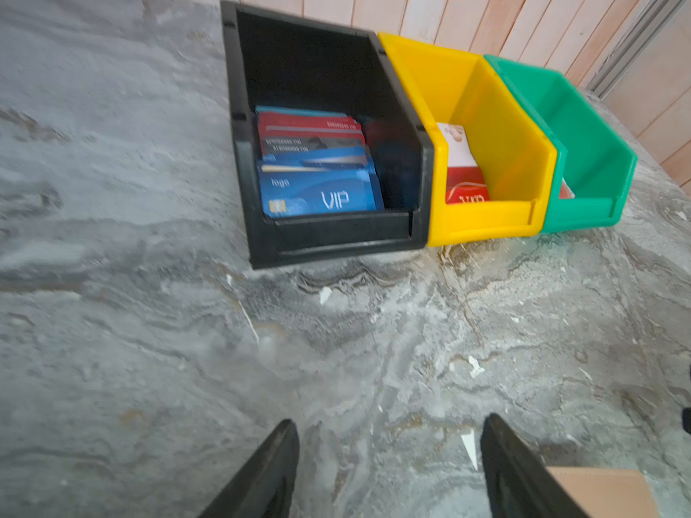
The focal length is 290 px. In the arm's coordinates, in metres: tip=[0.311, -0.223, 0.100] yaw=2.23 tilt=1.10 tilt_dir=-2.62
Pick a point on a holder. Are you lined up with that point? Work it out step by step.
Holder: pixel (602, 491)
Spot straight below the gripper: (344, 458)
Offset right in the image ≈ 0.140 m
Offset up in the image ≈ -0.015 m
Image right, in the arm's axes = (cos(yaw), sin(yaw)) = (cos(2.23), sin(2.23)) = (-0.612, 0.790)
Image up, in the arm's axes = (-sin(yaw), cos(yaw)) = (-0.790, -0.612)
Move = offset right · image right + offset up · image up = 0.140 · (-0.612, 0.790) + (-0.015) · (-0.790, -0.612) = (-0.074, 0.120) m
Goal = tip + move = (0.311, -0.223) + (-0.074, 0.120) = (0.237, -0.103) m
Distance to move = √((-0.074)² + 0.120²) = 0.141 m
Lined up (within 0.02 m)? 0.141 ≥ 0.02, so no
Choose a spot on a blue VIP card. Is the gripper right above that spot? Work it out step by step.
Blue VIP card: pixel (317, 194)
Spot straight below the gripper: (344, 458)
Offset right in the image ≈ -0.039 m
Offset up in the image ≈ 0.158 m
Image right, in the arm's axes = (cos(yaw), sin(yaw)) = (cos(2.23), sin(2.23)) = (-0.612, 0.790)
Image up, in the arm's axes = (-sin(yaw), cos(yaw)) = (-0.790, -0.612)
Move = offset right · image right + offset up · image up = -0.039 · (-0.612, 0.790) + 0.158 · (-0.790, -0.612) = (-0.101, -0.128) m
Goal = tip + move = (0.311, -0.223) + (-0.101, -0.128) = (0.210, -0.351) m
Distance to move = √((-0.101)² + (-0.128)²) = 0.163 m
Lined up (within 0.02 m)? 0.163 ≥ 0.02, so no
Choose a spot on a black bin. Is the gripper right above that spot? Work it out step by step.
Black bin: pixel (333, 242)
Spot straight below the gripper: (344, 458)
Offset right in the image ≈ -0.022 m
Offset up in the image ≈ 0.108 m
Image right, in the arm's axes = (cos(yaw), sin(yaw)) = (cos(2.23), sin(2.23)) = (-0.612, 0.790)
Image up, in the arm's axes = (-sin(yaw), cos(yaw)) = (-0.790, -0.612)
Move = offset right · image right + offset up · image up = -0.022 · (-0.612, 0.790) + 0.108 · (-0.790, -0.612) = (-0.072, -0.083) m
Goal = tip + move = (0.311, -0.223) + (-0.072, -0.083) = (0.239, -0.306) m
Distance to move = √((-0.072)² + (-0.083)²) = 0.110 m
Lined up (within 0.02 m)? 0.110 ≥ 0.02, so no
